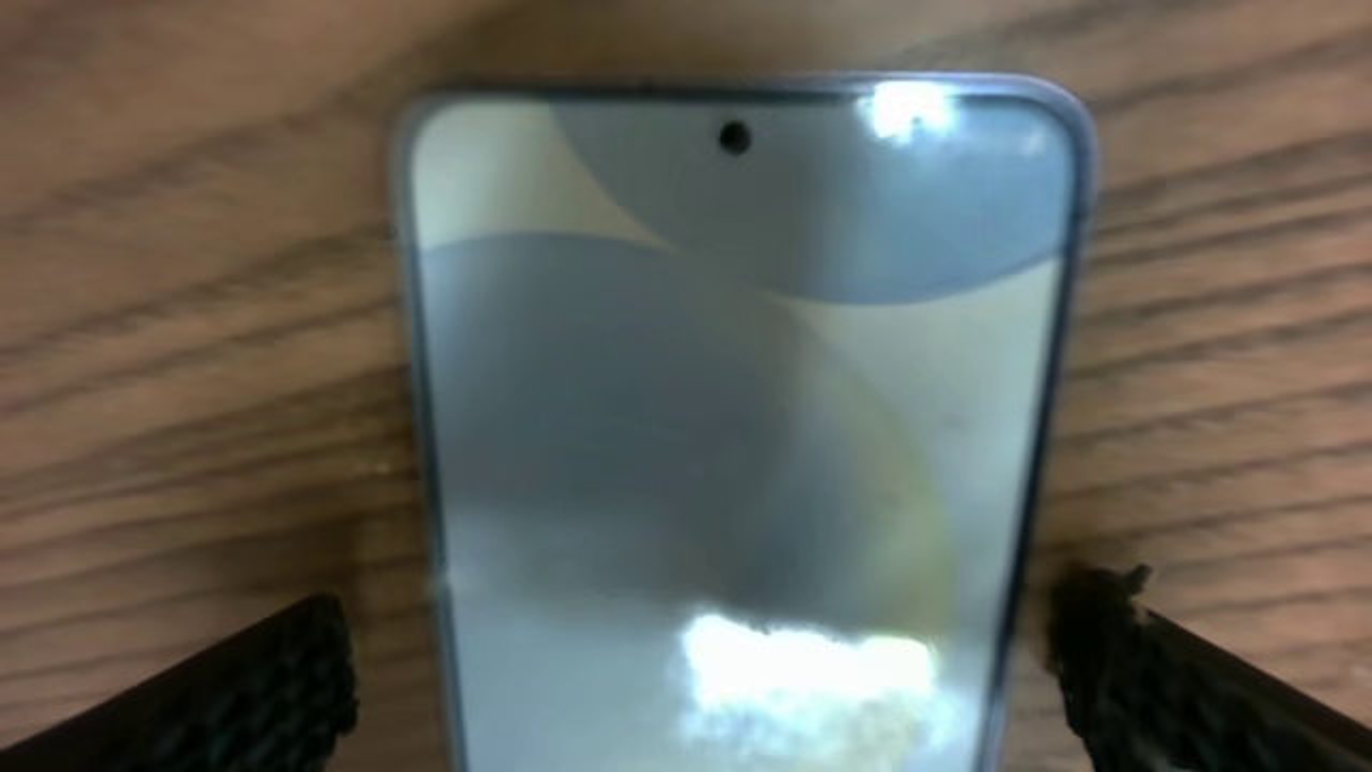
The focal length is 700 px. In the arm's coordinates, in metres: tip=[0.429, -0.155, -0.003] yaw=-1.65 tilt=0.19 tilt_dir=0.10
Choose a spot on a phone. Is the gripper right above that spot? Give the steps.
Phone: pixel (740, 271)
Spot straight below the gripper: (681, 633)
Gap right in the image ~ 0.006 m
Gap up in the image ~ 0.050 m
Image right, in the arm's axes = (cos(yaw), sin(yaw)) = (cos(-1.65), sin(-1.65)) = (-0.079, -0.997)
Image up, in the arm's axes = (-sin(yaw), cos(yaw)) = (0.997, -0.079)
Move = gap right * image right + gap up * image up = 0.006 * (-0.079, -0.997) + 0.050 * (0.997, -0.079) = (0.049, -0.010) m
Target = tip + move = (0.429, -0.155) + (0.049, -0.010) = (0.478, -0.165) m
Distance to move = sqrt(0.049**2 + (-0.010)**2) = 0.050 m
Lined up (within 0.02 m)? 0.050 >= 0.02, so no
